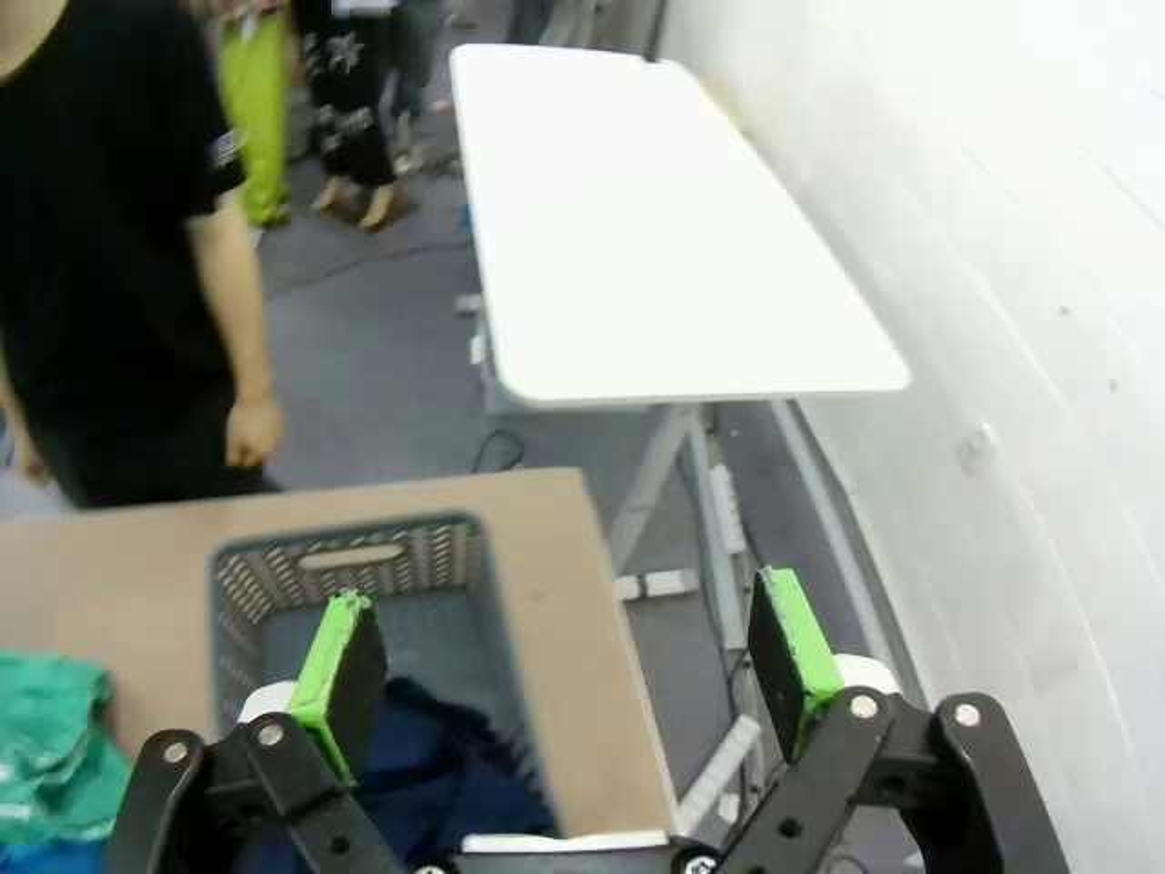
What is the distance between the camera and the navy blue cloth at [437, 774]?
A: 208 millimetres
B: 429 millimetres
B
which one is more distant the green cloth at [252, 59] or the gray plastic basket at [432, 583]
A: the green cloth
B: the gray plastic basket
A
